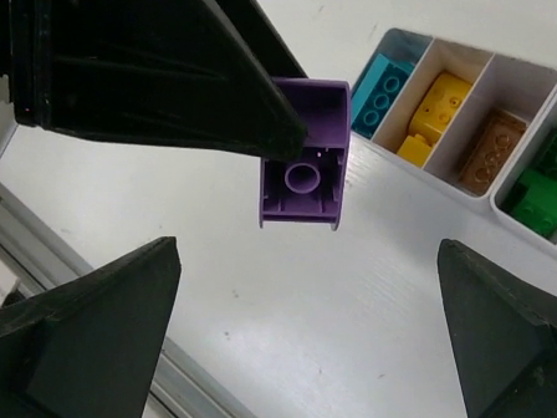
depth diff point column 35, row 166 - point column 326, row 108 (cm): 46.8
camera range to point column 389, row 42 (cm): 39.6
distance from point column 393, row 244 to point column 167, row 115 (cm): 32.2
